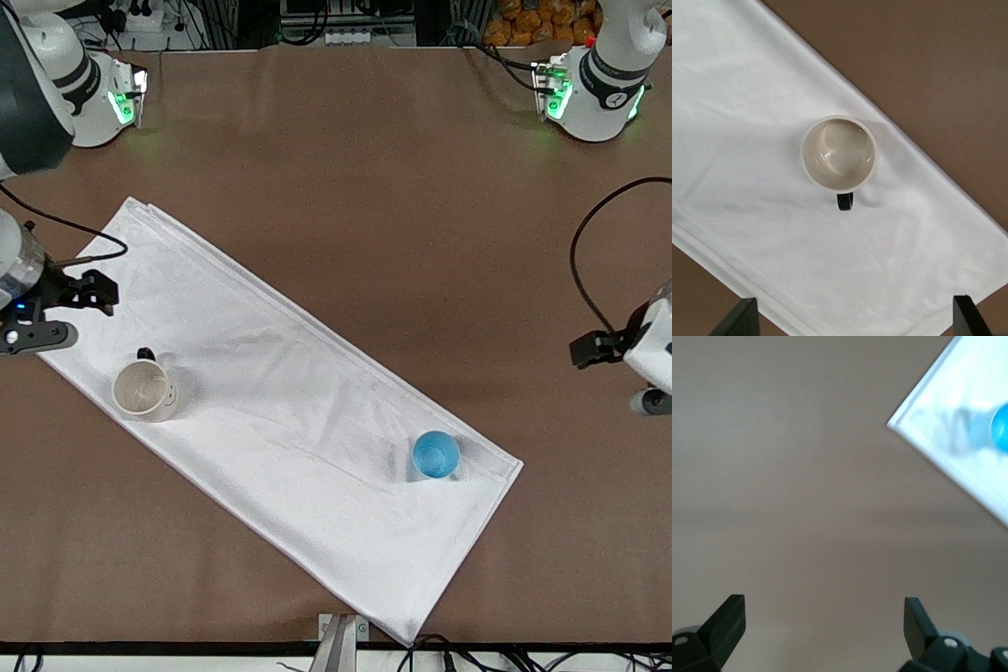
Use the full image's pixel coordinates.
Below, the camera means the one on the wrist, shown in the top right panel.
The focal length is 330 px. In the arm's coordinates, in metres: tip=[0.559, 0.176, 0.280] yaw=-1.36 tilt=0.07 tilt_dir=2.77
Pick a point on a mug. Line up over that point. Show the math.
Mug: at (840, 153)
Where the gripper would land: (877, 185)
Error right in the picture ≈ -0.052 m
Error up in the picture ≈ 0.046 m
Picture right, in the arm's axes = (cos(yaw), sin(yaw)) = (cos(-1.36), sin(-1.36)) = (0.209, -0.978)
Picture up, in the arm's axes = (-sin(yaw), cos(yaw)) = (0.978, 0.209)
Move = error right · picture right + error up · picture up = -0.052 · (0.209, -0.978) + 0.046 · (0.978, 0.209) = (0.034, 0.060) m
New position = tip + move = (0.559, 0.176) + (0.034, 0.060) = (0.593, 0.236) m
Length of the move = √(0.034² + 0.060²) = 0.069 m
Lined up to begin with (within 0.02 m)? 0.069 ≥ 0.02, so no
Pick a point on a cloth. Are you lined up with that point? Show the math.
Cloth: at (733, 146)
Where the gripper would land: (877, 185)
Error right in the picture ≈ -0.207 m
Error up in the picture ≈ 0.059 m
Picture right, in the arm's axes = (cos(yaw), sin(yaw)) = (cos(-1.36), sin(-1.36)) = (0.209, -0.978)
Picture up, in the arm's axes = (-sin(yaw), cos(yaw)) = (0.978, 0.209)
Move = error right · picture right + error up · picture up = -0.207 · (0.209, -0.978) + 0.059 · (0.978, 0.209) = (0.014, 0.215) m
New position = tip + move = (0.559, 0.176) + (0.014, 0.215) = (0.573, 0.391) m
Length of the move = √(0.014² + 0.215²) = 0.215 m
Lined up (within 0.02 m)? 0.215 ≥ 0.02, so no
